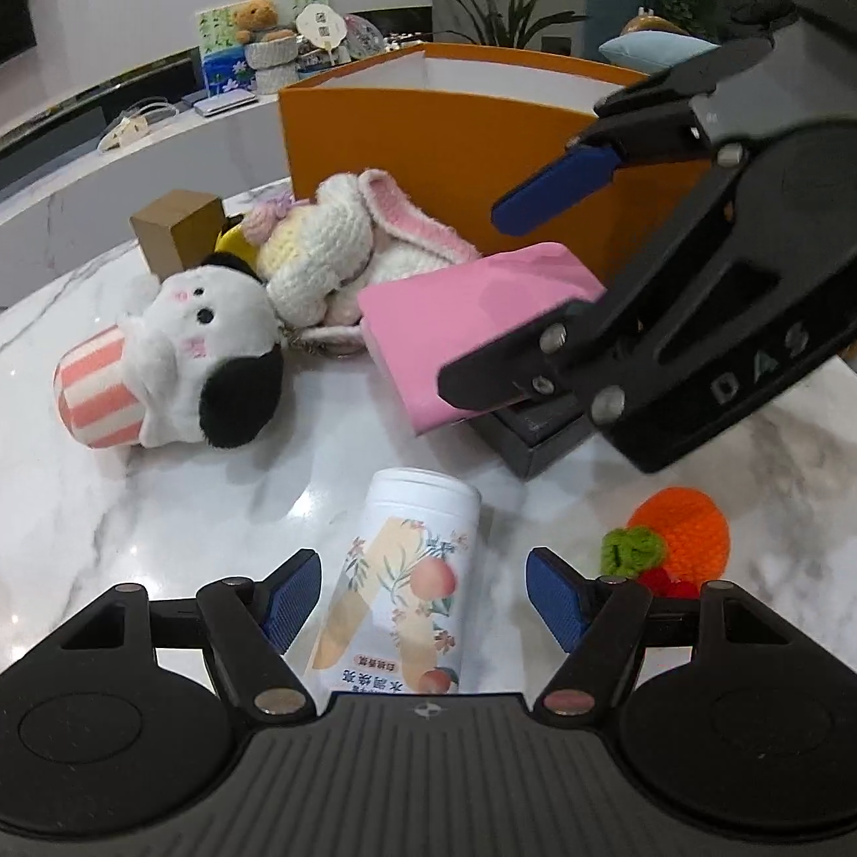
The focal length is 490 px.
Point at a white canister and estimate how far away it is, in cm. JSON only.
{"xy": [406, 594], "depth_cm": 13.6}
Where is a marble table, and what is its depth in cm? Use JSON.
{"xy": [30, 495], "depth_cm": 20.6}
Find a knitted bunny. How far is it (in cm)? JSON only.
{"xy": [333, 244], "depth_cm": 20.9}
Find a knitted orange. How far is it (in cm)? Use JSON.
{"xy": [683, 534], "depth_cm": 14.7}
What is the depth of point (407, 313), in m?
0.19
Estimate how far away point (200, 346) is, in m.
0.18
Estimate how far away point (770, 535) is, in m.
0.18
